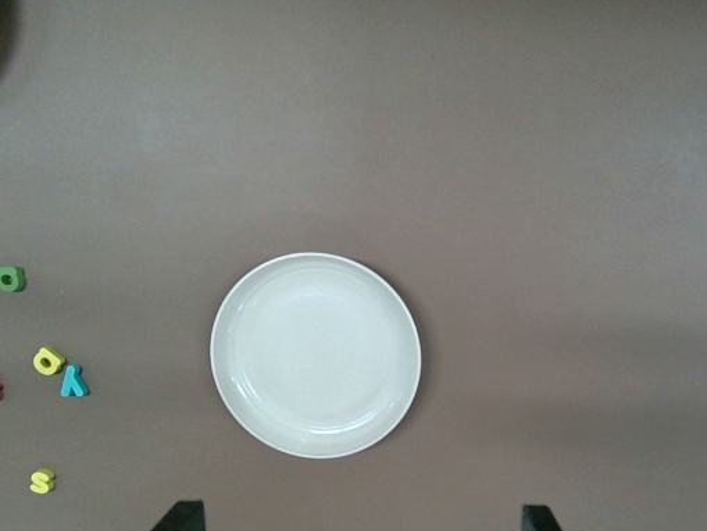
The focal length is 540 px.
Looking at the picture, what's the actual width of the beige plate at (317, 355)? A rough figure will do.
It's about 20 cm across.
